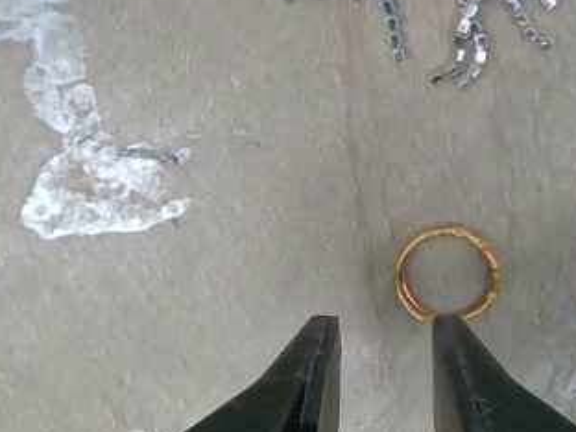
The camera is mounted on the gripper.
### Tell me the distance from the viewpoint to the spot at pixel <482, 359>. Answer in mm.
Looks like 115 mm.

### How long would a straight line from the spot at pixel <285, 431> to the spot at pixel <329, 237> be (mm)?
That's roughly 73 mm.

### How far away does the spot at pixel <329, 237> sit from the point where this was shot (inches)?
It's about 6.3 in away.

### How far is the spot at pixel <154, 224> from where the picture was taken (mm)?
It's 165 mm away.

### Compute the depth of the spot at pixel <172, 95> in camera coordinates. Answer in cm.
15.7 cm from the camera.

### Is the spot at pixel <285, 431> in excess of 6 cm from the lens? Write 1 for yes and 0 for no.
1

